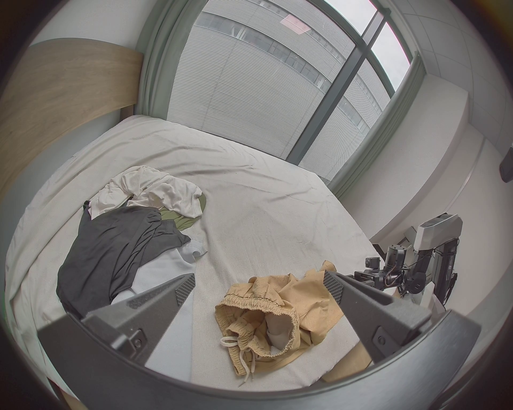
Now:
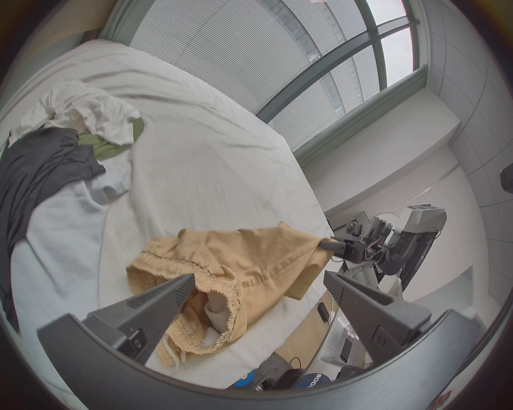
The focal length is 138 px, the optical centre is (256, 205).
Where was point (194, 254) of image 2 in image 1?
[266, 293]
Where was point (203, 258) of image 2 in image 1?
[272, 295]
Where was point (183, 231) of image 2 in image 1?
[254, 278]
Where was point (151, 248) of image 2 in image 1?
[234, 292]
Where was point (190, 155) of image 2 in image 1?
[244, 217]
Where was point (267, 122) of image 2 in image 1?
[298, 164]
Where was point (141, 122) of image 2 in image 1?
[203, 196]
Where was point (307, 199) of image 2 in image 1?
[350, 231]
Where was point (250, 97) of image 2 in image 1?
[277, 142]
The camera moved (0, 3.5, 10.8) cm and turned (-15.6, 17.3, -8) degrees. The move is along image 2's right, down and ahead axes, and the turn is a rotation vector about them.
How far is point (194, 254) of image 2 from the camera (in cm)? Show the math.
Match in image 1: (266, 293)
Lens distortion: too large to triangulate
Estimated depth ≈ 16.2 cm
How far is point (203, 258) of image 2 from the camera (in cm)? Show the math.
Match in image 1: (272, 295)
Lens distortion: too large to triangulate
Estimated depth ≈ 16.4 cm
